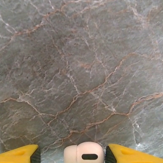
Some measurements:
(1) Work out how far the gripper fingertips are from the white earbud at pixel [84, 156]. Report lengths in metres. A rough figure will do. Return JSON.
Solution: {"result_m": 0.01}
